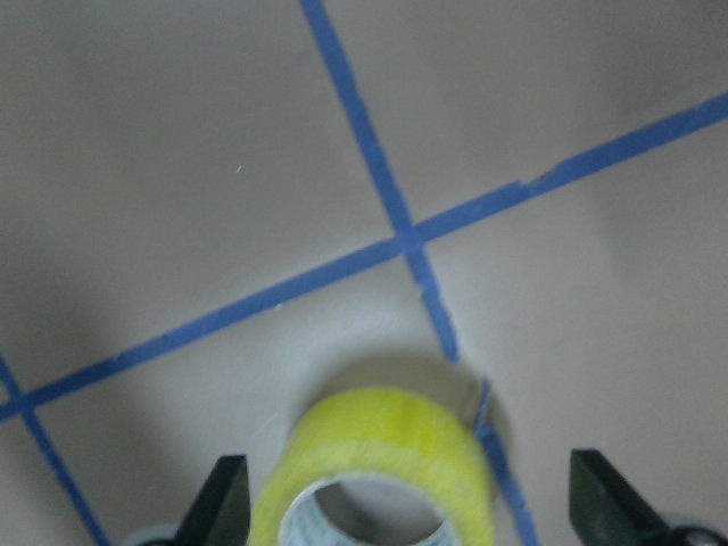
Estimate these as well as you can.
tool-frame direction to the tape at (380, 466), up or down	Down.
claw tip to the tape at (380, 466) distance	5.2 centimetres.
